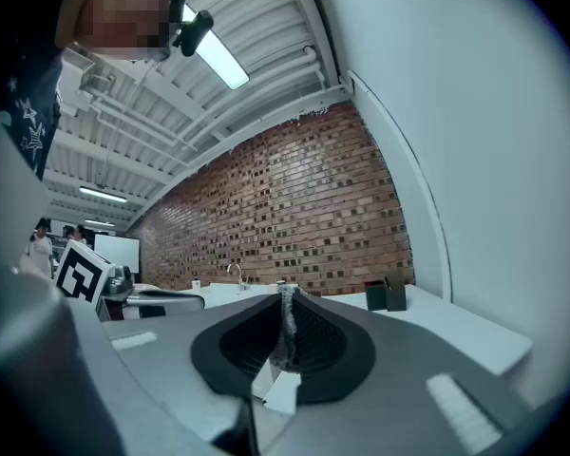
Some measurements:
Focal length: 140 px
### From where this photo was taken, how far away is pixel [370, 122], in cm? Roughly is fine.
86 cm

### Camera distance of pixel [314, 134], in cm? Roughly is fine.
117 cm

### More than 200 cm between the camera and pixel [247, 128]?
no

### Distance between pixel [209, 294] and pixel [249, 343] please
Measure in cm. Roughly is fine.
135 cm

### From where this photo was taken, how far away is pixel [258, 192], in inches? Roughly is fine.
52 in

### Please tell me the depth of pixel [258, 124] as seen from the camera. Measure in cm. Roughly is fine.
142 cm

